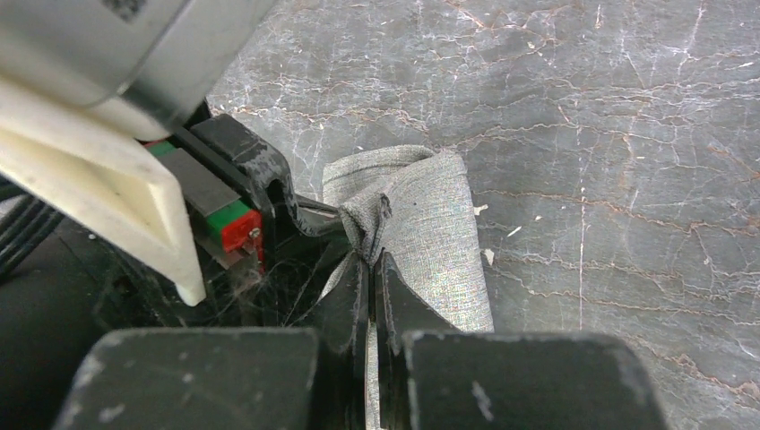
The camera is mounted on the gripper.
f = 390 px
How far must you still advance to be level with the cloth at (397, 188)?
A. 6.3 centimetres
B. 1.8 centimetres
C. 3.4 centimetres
C.
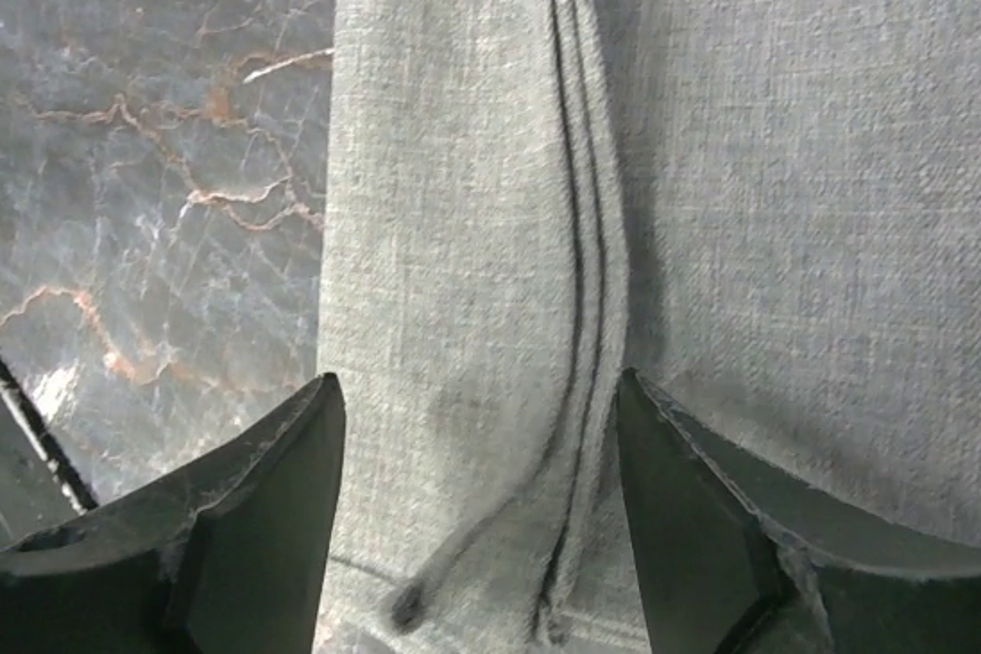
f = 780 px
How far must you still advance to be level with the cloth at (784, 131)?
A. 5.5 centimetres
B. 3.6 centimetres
B.
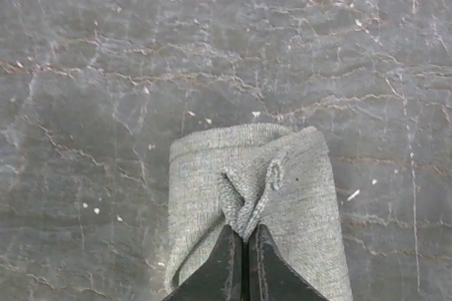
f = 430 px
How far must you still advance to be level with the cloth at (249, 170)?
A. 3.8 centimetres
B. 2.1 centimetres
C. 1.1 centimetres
A.
